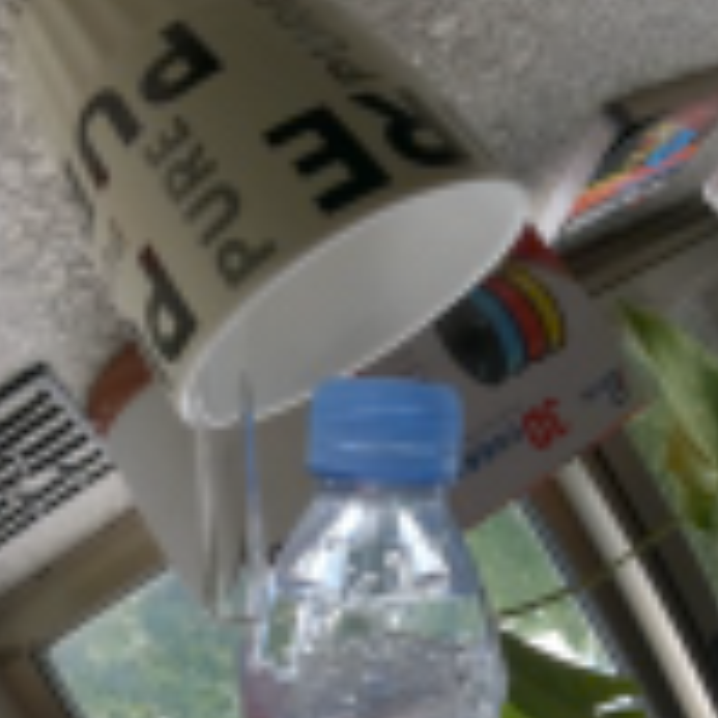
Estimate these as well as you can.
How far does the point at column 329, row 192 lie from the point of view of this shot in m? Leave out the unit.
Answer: 0.098
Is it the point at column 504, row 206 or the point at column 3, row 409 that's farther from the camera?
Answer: point at column 3, row 409
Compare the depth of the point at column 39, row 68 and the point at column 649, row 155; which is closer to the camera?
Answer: point at column 39, row 68
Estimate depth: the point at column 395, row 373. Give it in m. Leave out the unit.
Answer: 0.457
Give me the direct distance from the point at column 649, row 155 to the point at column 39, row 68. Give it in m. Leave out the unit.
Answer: 0.557
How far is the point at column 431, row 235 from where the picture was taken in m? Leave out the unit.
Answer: 0.166
